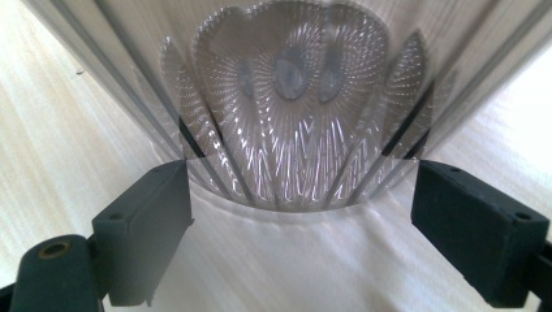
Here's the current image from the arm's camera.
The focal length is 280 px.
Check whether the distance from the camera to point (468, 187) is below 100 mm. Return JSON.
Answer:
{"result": true}
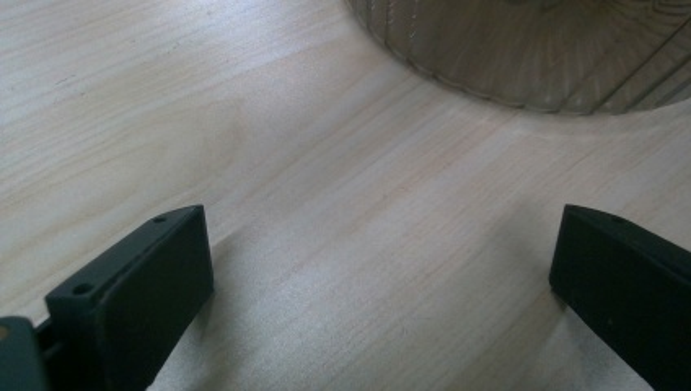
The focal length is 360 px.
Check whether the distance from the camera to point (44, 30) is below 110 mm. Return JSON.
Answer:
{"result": false}
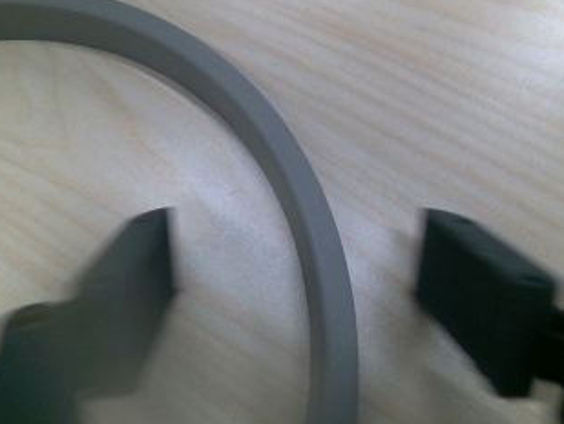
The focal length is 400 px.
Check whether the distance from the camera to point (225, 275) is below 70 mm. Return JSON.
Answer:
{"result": false}
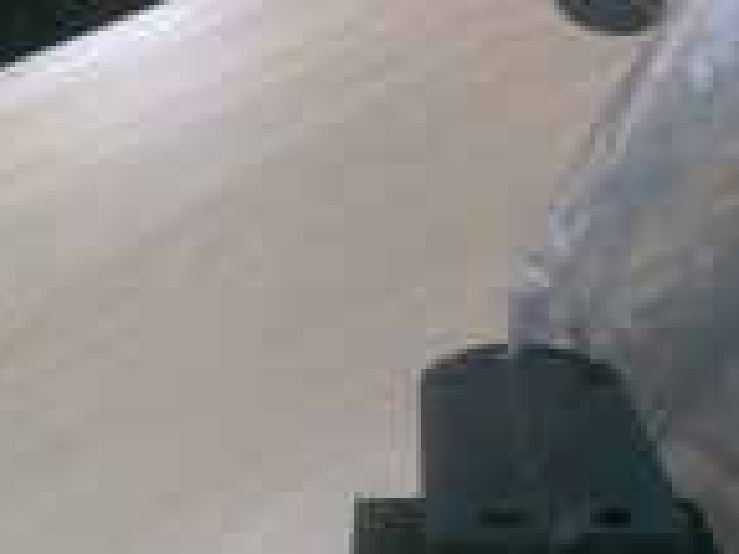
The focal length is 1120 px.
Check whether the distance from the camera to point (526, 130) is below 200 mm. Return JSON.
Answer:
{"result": false}
